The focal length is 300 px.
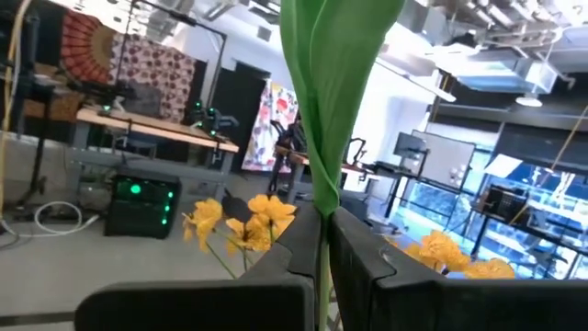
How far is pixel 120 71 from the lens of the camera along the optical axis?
2.792m

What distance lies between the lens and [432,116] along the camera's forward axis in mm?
4756

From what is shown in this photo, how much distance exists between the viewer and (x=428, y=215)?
4485 millimetres

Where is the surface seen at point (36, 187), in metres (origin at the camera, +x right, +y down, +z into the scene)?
(-2.163, 0.151, 2.443)

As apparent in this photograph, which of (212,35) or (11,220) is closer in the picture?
(11,220)

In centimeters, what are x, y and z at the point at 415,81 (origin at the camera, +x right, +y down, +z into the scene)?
(175.6, -129.2, 437.4)

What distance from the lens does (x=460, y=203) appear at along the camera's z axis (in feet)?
13.929

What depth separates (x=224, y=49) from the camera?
345.9 centimetres

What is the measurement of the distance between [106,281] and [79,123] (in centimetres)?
130.6

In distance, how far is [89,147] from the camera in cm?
241.5

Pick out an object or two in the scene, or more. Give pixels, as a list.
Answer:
- broad leaf (335,92)

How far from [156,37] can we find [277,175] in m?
1.948

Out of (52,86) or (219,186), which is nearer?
(52,86)

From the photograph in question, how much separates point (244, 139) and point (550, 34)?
3473mm

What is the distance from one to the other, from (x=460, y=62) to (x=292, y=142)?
2.550 m

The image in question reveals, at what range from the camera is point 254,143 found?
12.178 feet

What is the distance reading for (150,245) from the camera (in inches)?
90.65

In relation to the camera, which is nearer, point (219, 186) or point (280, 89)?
point (219, 186)
